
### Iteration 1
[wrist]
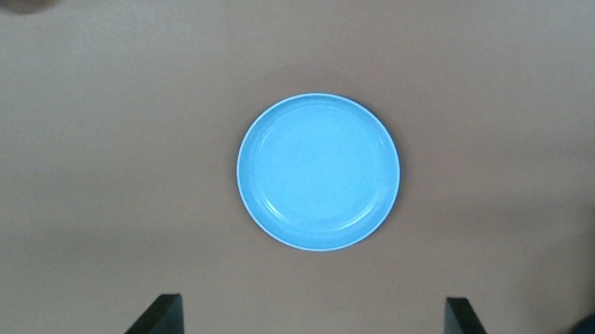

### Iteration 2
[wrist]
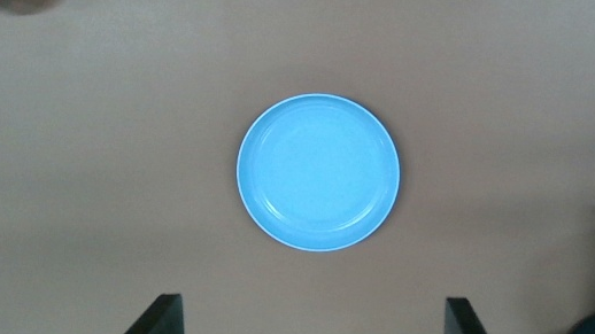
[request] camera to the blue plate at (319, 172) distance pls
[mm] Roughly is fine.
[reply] ~562 mm.
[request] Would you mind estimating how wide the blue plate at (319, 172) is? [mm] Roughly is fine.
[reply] ~202 mm.

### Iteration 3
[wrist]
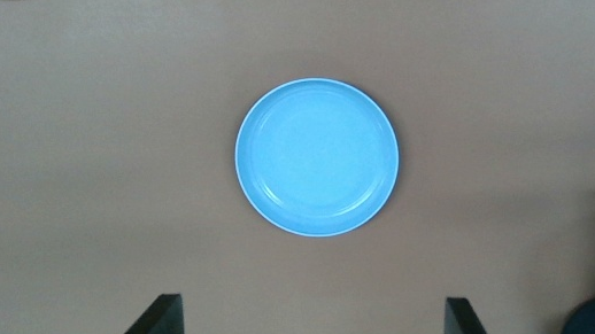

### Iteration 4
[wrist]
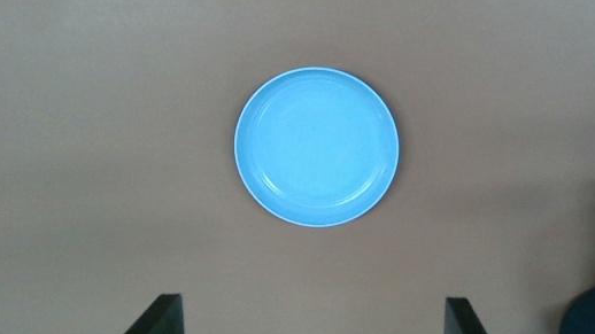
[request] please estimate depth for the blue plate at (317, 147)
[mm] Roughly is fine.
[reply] ~557 mm.
